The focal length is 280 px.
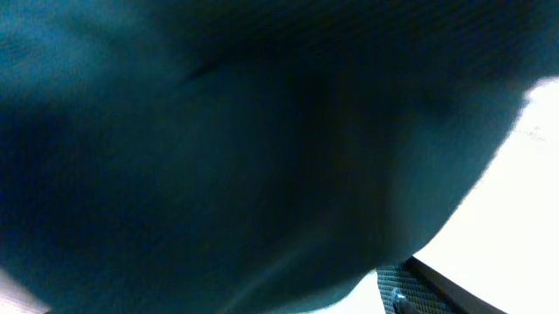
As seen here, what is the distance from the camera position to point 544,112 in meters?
0.092

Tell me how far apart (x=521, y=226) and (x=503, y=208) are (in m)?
0.011

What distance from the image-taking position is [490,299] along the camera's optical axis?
0.124 metres

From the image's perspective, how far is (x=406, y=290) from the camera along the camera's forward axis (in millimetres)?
76

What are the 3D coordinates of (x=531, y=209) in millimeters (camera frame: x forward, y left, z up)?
(105, -96, -20)

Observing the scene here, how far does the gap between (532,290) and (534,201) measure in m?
0.044

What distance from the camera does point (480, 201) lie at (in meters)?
0.108

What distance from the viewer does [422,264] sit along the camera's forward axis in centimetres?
7.4

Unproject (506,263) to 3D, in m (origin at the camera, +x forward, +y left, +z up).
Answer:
(0.116, -0.095, -0.045)

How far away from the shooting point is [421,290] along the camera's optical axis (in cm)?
6.8

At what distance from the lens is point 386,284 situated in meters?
0.088

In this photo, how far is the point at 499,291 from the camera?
122mm

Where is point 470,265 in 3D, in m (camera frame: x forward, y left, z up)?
(0.120, -0.082, -0.047)

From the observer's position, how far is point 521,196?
104 millimetres
